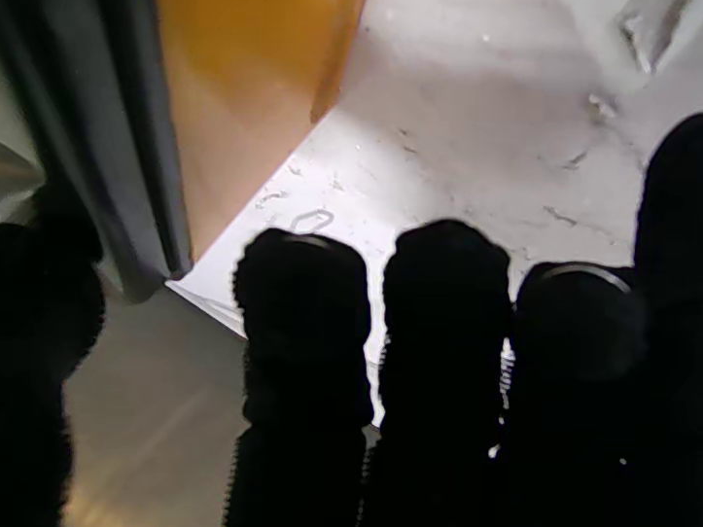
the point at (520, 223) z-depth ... 139 millimeters
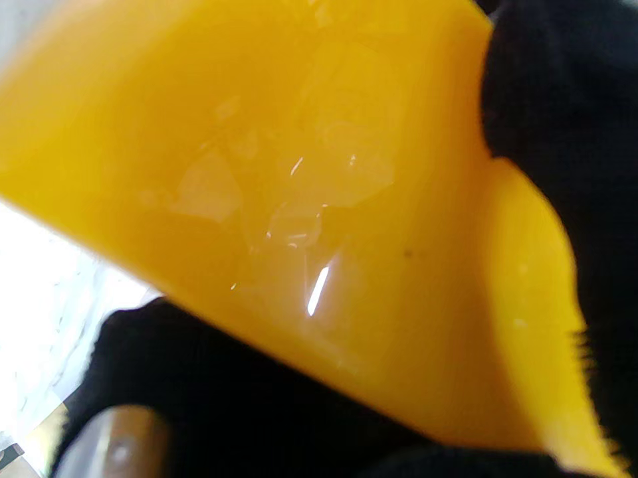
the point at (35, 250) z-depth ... 223 millimeters
